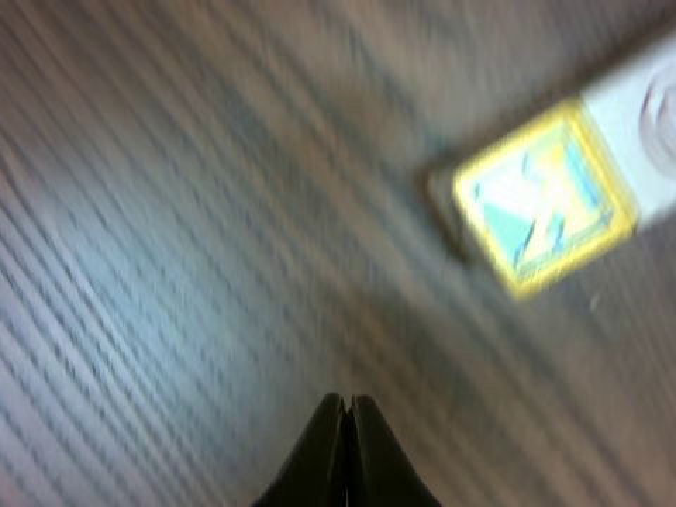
The point at (364,334) appears at a camera distance of 13 centimeters.
The point at (234,180) appears at a camera distance of 12 centimeters.
The point at (33,172) appears at a camera distance of 13 centimeters.
The point at (580,251) appears at a camera distance of 9 centimeters.
The point at (135,273) appears at a camera distance of 13 centimeters.
The point at (134,342) appears at a camera distance of 13 centimeters.
